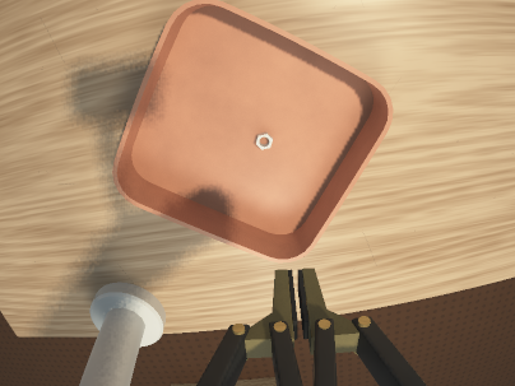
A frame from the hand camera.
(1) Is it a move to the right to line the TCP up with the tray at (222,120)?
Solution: No.
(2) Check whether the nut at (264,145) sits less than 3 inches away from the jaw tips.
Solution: No.
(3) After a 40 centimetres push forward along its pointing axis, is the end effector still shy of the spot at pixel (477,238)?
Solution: No.
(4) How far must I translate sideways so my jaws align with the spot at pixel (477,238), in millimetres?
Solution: Right by 227 millimetres.
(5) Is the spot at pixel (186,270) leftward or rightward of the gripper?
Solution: Left.
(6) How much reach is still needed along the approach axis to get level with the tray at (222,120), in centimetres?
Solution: 18.2 centimetres.
